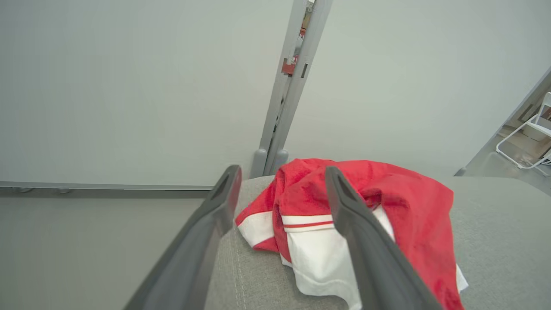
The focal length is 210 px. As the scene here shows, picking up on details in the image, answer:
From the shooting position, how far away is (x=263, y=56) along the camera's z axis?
493 millimetres

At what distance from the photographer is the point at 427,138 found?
79.8 centimetres

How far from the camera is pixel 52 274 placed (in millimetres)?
443

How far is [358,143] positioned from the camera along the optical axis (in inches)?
28.75

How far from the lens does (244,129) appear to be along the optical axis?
594mm

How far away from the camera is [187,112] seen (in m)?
0.53

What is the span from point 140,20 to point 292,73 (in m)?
0.34

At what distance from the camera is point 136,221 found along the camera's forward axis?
1.966ft

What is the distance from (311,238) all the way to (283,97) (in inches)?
17.15

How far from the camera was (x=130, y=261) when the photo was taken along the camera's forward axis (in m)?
0.51

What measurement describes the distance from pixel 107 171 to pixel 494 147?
3.29 metres

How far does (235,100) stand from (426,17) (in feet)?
1.76

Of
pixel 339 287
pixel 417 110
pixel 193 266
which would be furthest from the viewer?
pixel 417 110

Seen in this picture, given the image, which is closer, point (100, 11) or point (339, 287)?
point (339, 287)

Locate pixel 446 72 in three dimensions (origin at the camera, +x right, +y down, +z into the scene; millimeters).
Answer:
(533, -258, 635)

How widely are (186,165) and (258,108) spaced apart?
0.27 meters

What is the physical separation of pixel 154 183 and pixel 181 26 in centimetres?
44.1

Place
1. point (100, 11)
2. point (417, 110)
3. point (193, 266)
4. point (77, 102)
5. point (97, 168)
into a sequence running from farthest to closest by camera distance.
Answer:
point (417, 110), point (97, 168), point (77, 102), point (100, 11), point (193, 266)

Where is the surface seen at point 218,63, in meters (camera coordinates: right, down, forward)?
(-0.129, -0.208, 0.477)

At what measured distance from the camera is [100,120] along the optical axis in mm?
486

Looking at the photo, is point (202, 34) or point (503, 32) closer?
point (202, 34)

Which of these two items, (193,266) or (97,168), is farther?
(97,168)

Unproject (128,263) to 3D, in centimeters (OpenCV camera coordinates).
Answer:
(-36.2, 27.0, 50.8)
